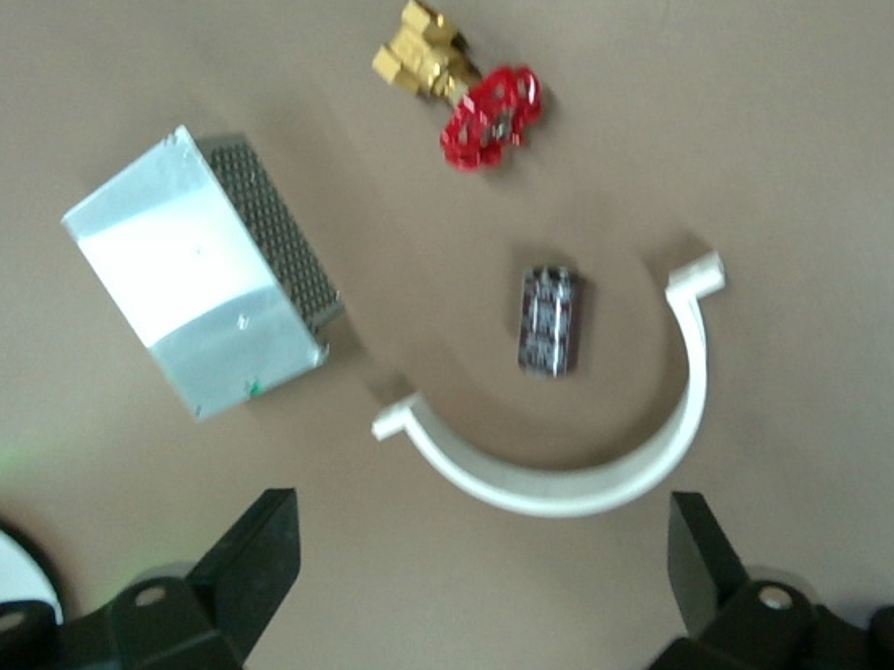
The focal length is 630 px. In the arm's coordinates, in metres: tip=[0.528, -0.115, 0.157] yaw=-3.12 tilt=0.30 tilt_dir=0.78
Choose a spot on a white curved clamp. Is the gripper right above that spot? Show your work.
White curved clamp: at (565, 476)
Where the gripper would land: (563, 338)
Gap right in the image ~ -0.004 m
Gap up in the image ~ -0.091 m
Image right, in the arm's axes = (cos(yaw), sin(yaw)) = (cos(-3.12), sin(-3.12)) = (-1.000, -0.022)
Image up, in the arm's axes = (-sin(yaw), cos(yaw)) = (0.022, -1.000)
Move = gap right * image right + gap up * image up = -0.004 * (-1.000, -0.022) + (-0.091) * (0.022, -1.000) = (0.002, 0.091) m
Goal = tip + move = (0.528, -0.115) + (0.002, 0.091) = (0.530, -0.024) m
Distance to move = sqrt(0.002**2 + 0.091**2) = 0.091 m
Lined up (within 0.02 m)? 0.091 >= 0.02, so no
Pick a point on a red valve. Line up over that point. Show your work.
Red valve: at (485, 114)
Where the gripper would land: (563, 338)
Gap right in the image ~ -0.029 m
Gap up in the image ~ 0.101 m
Image right, in the arm's axes = (cos(yaw), sin(yaw)) = (cos(-3.12), sin(-3.12)) = (-1.000, -0.022)
Image up, in the arm's axes = (-sin(yaw), cos(yaw)) = (0.022, -1.000)
Move = gap right * image right + gap up * image up = -0.029 * (-1.000, -0.022) + 0.101 * (0.022, -1.000) = (0.031, -0.100) m
Goal = tip + move = (0.528, -0.115) + (0.031, -0.100) = (0.559, -0.215) m
Distance to move = sqrt(0.031**2 + (-0.100)**2) = 0.105 m
Lined up before moving (within 0.02 m)? 0.105 >= 0.02, so no
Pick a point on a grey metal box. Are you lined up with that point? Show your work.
Grey metal box: at (202, 273)
Where the gripper would land: (563, 338)
Gap right in the image ~ -0.183 m
Gap up in the image ~ 0.026 m
Image right, in the arm's axes = (cos(yaw), sin(yaw)) = (cos(-3.12), sin(-3.12)) = (-1.000, -0.022)
Image up, in the arm's axes = (-sin(yaw), cos(yaw)) = (0.022, -1.000)
Move = gap right * image right + gap up * image up = -0.183 * (-1.000, -0.022) + 0.026 * (0.022, -1.000) = (0.184, -0.022) m
Goal = tip + move = (0.528, -0.115) + (0.184, -0.022) = (0.712, -0.137) m
Distance to move = sqrt(0.184**2 + (-0.022)**2) = 0.185 m
Lined up (within 0.02 m)? 0.185 >= 0.02, so no
